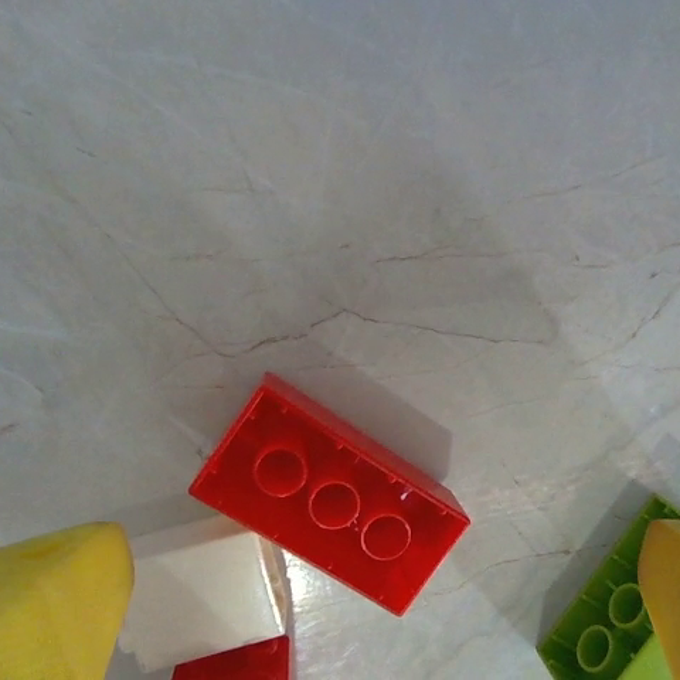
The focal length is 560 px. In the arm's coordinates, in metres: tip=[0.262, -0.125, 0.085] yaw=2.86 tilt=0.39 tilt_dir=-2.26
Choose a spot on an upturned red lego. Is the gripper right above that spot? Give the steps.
Upturned red lego: pixel (329, 493)
Spot straight below the gripper: (352, 462)
Gap right in the image ≈ -0.006 m
Gap up in the image ≈ -0.008 m
Image right, in the arm's axes = (cos(yaw), sin(yaw)) = (cos(2.86), sin(2.86)) = (-0.961, 0.278)
Image up, in the arm's axes = (-sin(yaw), cos(yaw)) = (-0.278, -0.961)
Move = gap right · image right + gap up · image up = -0.006 · (-0.961, 0.278) + (-0.008) · (-0.278, -0.961) = (0.008, 0.006) m
Target = tip + move = (0.262, -0.125) + (0.008, 0.006) = (0.270, -0.119) m
Distance to move = √(0.008² + 0.006²) = 0.010 m
Lined up (within 0.02 m)? 0.010 < 0.02, so yes
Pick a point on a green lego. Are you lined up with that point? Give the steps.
Green lego: pixel (601, 624)
Spot straight below the gripper: (352, 462)
Gap right in the image ≈ 0.076 m
Gap up in the image ≈ -0.059 m
Image right, in the arm's axes = (cos(yaw), sin(yaw)) = (cos(2.86), sin(2.86)) = (-0.961, 0.278)
Image up, in the arm's axes = (-sin(yaw), cos(yaw)) = (-0.278, -0.961)
Move = gap right · image right + gap up · image up = 0.076 · (-0.961, 0.278) + (-0.059) · (-0.278, -0.961) = (-0.057, 0.078) m
Target = tip + move = (0.262, -0.125) + (-0.057, 0.078) = (0.205, -0.047) m
Distance to move = √((-0.057)² + 0.078²) = 0.097 m
Lined up (within 0.02 m)? 0.097 ≥ 0.02, so no
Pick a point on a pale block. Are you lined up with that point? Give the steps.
Pale block: pixel (204, 588)
Spot straight below the gripper: (352, 462)
Gap right in the image ≈ -0.039 m
Gap up in the image ≈ -0.035 m
Image right, in the arm's axes = (cos(yaw), sin(yaw)) = (cos(2.86), sin(2.86)) = (-0.961, 0.278)
Image up, in the arm's axes = (-sin(yaw), cos(yaw)) = (-0.278, -0.961)
Move = gap right · image right + gap up · image up = -0.039 · (-0.961, 0.278) + (-0.035) · (-0.278, -0.961) = (0.047, 0.023) m
Target = tip + move = (0.262, -0.125) + (0.047, 0.023) = (0.309, -0.102) m
Distance to move = √(0.047² + 0.023²) = 0.052 m
Lined up (within 0.02 m)? 0.052 ≥ 0.02, so no
